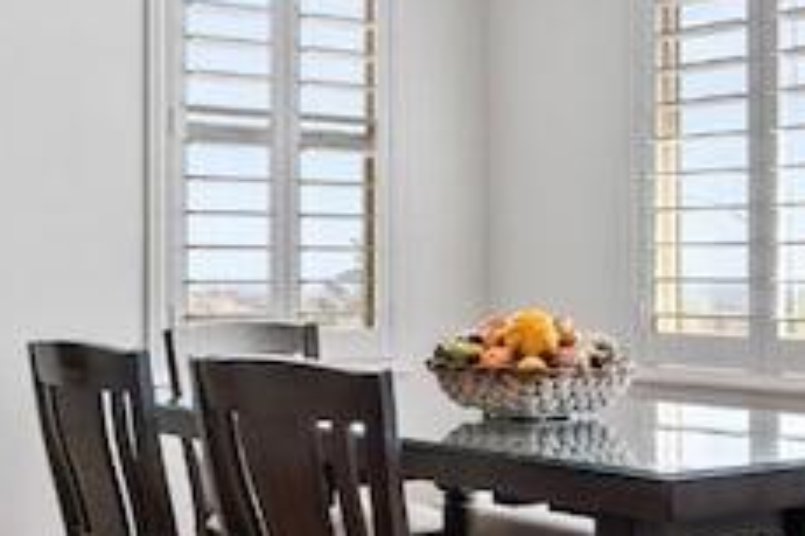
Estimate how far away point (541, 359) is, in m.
2.60
